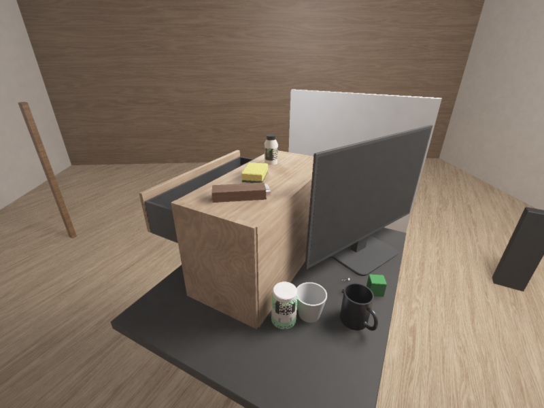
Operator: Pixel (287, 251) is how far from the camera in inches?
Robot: approx. 31.5 inches
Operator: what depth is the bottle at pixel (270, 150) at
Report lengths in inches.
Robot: approx. 36.2 inches
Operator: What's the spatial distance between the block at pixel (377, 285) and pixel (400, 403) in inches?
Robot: approx. 32.4 inches
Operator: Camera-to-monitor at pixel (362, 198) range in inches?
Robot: approx. 34.5 inches
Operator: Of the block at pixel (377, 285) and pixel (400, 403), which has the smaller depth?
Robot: the block at pixel (377, 285)
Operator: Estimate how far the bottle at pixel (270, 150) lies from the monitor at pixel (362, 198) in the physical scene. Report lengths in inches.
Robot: approx. 12.8 inches
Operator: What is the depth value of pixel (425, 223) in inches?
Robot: approx. 103.2 inches
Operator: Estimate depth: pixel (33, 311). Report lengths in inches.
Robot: approx. 66.4 inches
